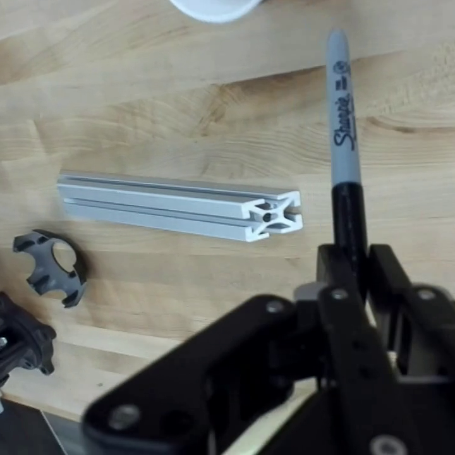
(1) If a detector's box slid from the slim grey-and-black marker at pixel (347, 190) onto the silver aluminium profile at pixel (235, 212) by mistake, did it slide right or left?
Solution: left
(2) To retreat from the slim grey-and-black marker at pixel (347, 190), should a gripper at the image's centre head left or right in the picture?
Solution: left
